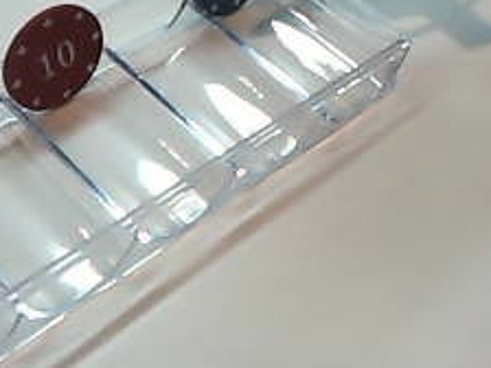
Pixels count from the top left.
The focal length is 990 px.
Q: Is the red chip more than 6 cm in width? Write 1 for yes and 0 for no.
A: 0
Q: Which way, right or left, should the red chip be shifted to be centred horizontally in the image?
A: right
